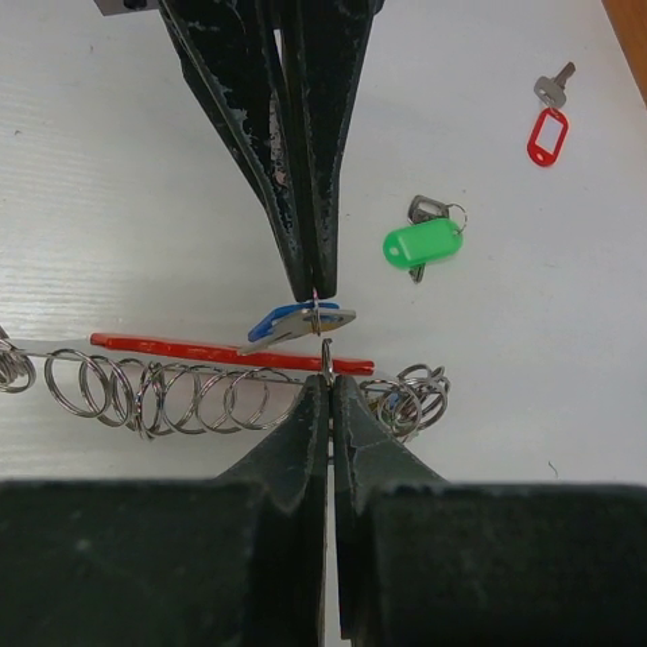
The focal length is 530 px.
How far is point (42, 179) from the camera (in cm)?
23.1
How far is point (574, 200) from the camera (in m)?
0.34
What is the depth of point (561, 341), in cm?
30.9
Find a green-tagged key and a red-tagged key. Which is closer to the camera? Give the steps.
Green-tagged key: pixel (422, 243), depth ≈ 28.3 cm
Red-tagged key: pixel (550, 128), depth ≈ 35.2 cm
Compare the depths: 28.3 < 35.2
Closer: green-tagged key
